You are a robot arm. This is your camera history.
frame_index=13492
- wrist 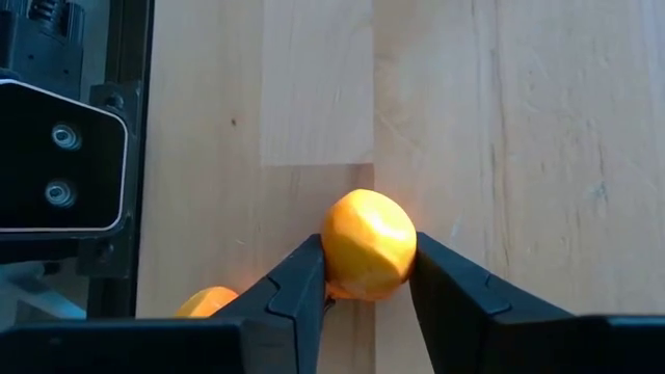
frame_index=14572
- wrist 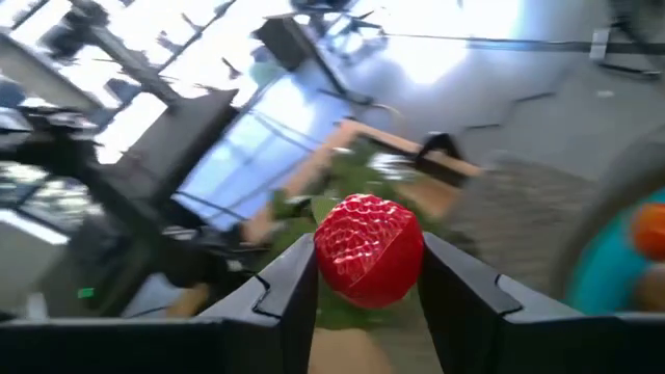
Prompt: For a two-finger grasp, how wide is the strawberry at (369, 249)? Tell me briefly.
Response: The strawberry at (369, 249) measures 30 millimetres across.

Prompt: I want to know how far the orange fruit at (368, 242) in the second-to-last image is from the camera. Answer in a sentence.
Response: Measured from the camera, the orange fruit at (368, 242) in the second-to-last image is 88 millimetres away.

